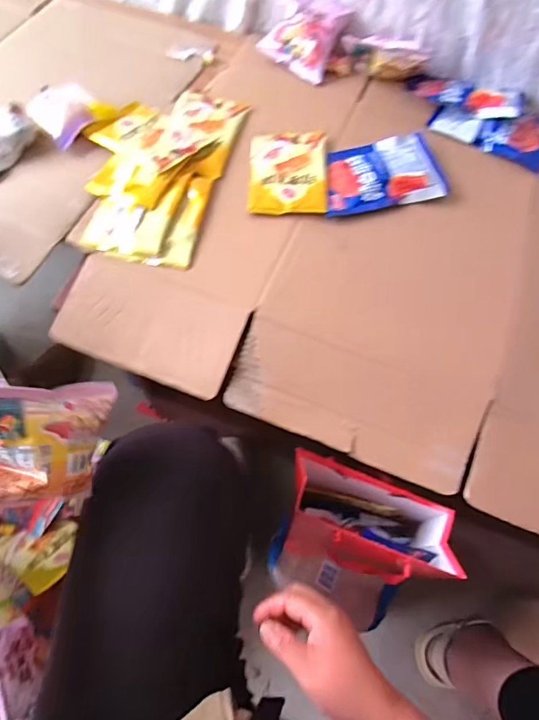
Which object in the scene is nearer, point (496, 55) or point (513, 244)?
point (513, 244)

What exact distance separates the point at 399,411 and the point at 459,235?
25.2 cm

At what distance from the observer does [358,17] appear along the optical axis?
0.697 m

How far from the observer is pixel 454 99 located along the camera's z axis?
662 mm

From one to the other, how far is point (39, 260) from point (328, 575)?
24.44 inches

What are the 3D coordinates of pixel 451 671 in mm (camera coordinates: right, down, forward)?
(288, 493, 721)

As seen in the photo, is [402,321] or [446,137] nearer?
[402,321]

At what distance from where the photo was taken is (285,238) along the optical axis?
57.9cm

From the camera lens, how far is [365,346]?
21.24 inches

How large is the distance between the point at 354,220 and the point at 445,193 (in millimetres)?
127

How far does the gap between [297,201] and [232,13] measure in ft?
1.347

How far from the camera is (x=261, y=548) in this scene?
2.770 ft

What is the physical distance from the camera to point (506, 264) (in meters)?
0.557

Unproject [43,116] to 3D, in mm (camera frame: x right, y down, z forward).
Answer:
(-314, -339, 633)

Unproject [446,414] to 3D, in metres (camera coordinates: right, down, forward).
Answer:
(0.197, 0.061, 0.506)

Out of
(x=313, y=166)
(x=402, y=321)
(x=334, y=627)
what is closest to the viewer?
(x=334, y=627)

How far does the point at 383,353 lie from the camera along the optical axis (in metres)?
0.537

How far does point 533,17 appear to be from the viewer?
2.042ft

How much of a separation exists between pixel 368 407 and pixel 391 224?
256 mm

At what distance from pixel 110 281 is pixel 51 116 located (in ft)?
0.915

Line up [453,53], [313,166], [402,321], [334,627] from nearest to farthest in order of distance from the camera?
[334,627] < [402,321] < [313,166] < [453,53]

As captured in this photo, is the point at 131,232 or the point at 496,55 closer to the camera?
the point at 131,232

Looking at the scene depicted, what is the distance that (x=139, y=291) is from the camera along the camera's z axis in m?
0.557
